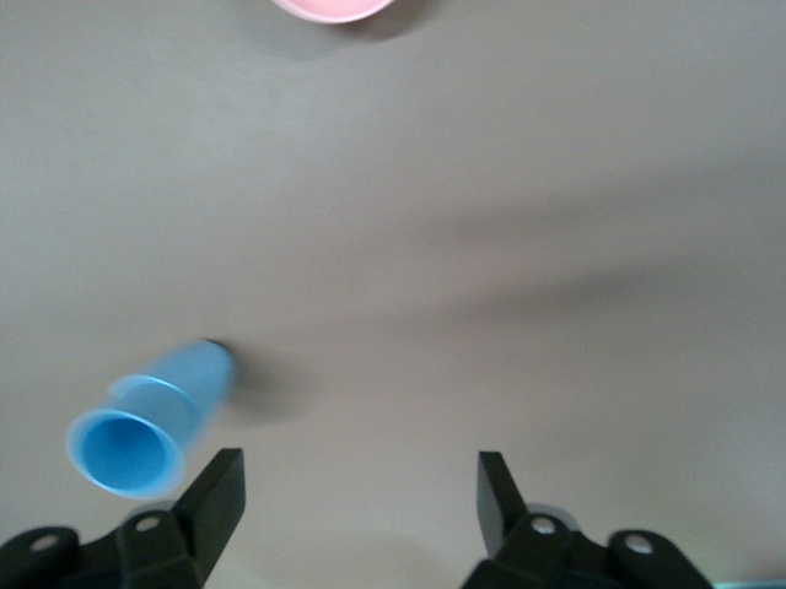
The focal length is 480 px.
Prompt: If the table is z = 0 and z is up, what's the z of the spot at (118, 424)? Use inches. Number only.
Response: 4.9

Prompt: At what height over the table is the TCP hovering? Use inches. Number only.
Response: 12.0

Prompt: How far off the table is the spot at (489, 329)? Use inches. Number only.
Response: 0.0

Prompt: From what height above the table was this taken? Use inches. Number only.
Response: 17.3

